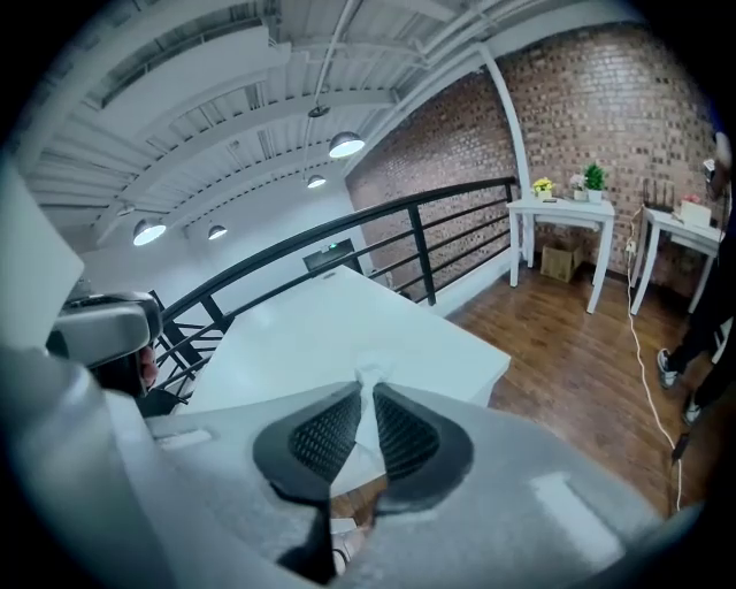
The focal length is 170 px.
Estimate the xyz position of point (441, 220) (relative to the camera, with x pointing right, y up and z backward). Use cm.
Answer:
(58.4, 60.3, -124.3)

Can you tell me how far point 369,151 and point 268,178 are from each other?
3193 mm

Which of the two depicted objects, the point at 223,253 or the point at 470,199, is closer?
the point at 470,199

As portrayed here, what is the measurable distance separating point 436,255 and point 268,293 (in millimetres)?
3496

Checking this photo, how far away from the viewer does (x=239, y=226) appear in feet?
15.63

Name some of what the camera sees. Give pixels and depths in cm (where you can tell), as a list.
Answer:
- white tissue [372,379]
- table [335,335]: 38.0 cm

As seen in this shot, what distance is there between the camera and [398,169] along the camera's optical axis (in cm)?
322.8

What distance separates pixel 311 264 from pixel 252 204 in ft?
9.77

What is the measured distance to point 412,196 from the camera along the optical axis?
1.07 meters

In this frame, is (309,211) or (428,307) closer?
(428,307)

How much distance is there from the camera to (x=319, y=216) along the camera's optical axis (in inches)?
225.12

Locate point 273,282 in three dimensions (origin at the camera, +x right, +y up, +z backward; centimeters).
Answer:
(-333.6, 50.7, -572.8)

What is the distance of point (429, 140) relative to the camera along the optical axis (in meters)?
2.19

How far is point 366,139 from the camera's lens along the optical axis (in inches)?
131.23

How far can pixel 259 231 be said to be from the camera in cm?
509.0

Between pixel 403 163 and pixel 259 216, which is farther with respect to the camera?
pixel 259 216

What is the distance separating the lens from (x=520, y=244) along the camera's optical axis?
176.6cm

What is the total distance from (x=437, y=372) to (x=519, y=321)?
1388mm
